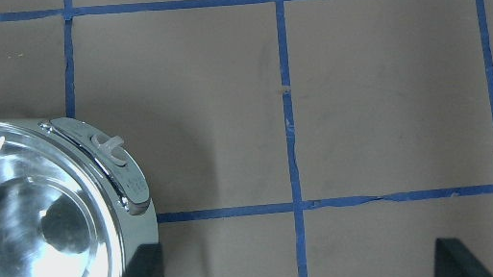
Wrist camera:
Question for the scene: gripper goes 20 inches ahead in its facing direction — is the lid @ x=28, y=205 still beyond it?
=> no
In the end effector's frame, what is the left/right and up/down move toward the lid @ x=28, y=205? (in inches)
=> left by 9.7 inches, then down by 3.2 inches
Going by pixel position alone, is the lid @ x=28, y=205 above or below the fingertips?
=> above
